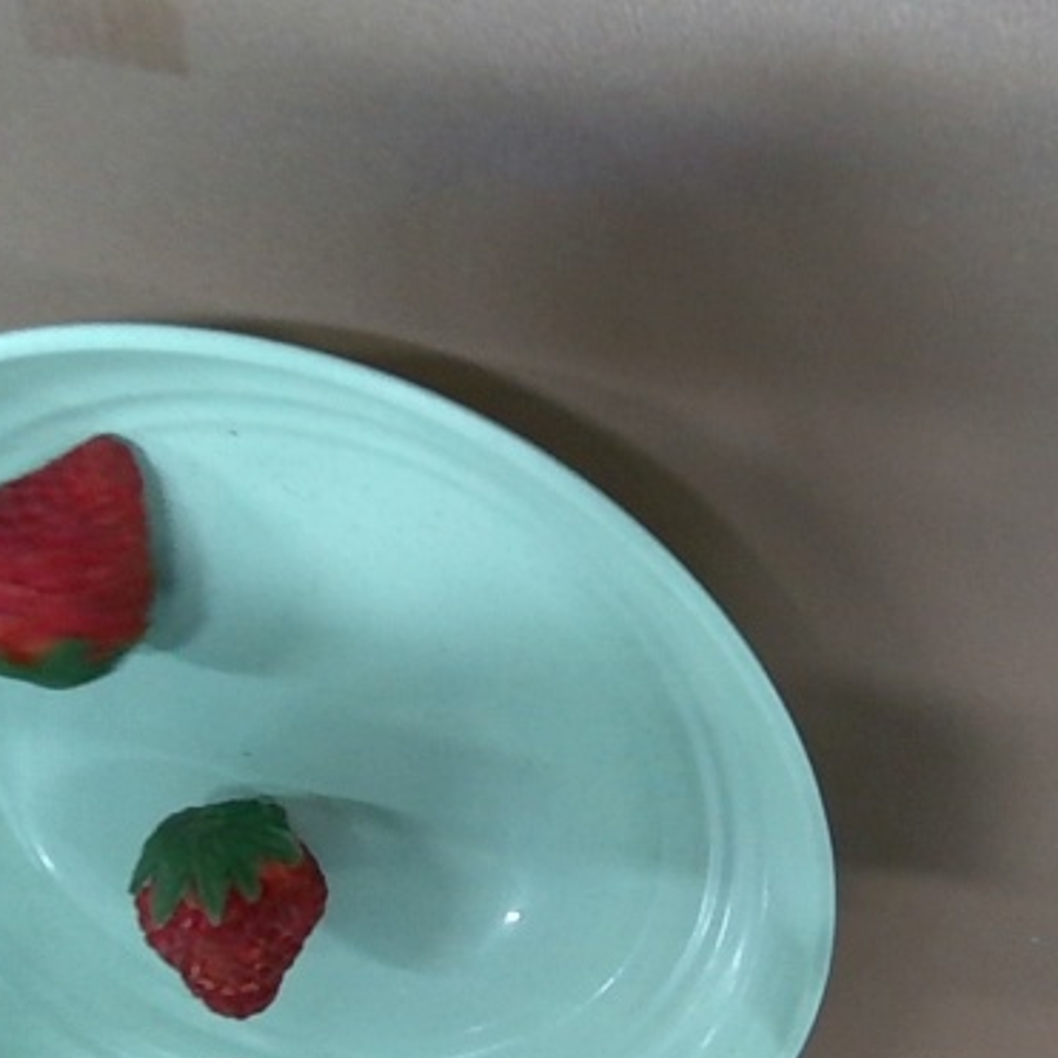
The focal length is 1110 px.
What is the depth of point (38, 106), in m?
0.16
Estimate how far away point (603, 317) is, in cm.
16.6
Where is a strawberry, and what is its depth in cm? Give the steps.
Position in the image: (41, 563)
Endpoints: (10, 483), (107, 670)
Apparent size = √((107 - 10)² + (670 - 483)²) = 211 px
Physical size ≈ 3.2 cm
Distance = focal length · physical size / apparent size = 1110 · 3.2 / 211 = 16.8 cm
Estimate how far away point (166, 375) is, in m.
0.16
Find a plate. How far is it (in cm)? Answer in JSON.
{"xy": [529, 748], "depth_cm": 20.0}
